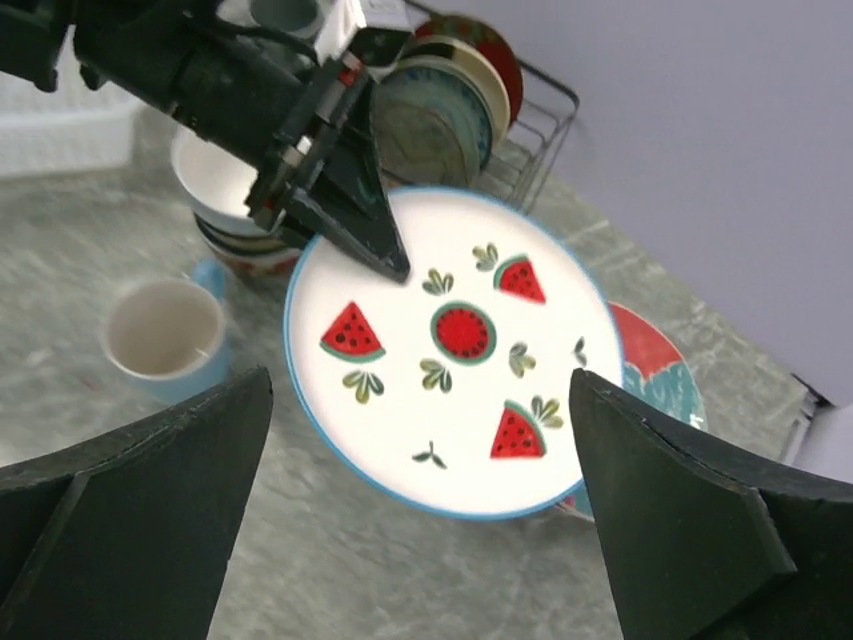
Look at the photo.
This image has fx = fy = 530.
Does the bowl at x=215, y=179 appear somewhere other than left of the photo's centre? Answer: No
With x growing to the right, is centre_x minus the light blue mug's x less than zero? Answer: No
Before grasping, the arm should get the bowl at x=215, y=179 into the image centre. Should the camera yaw right or left? Answer: Left
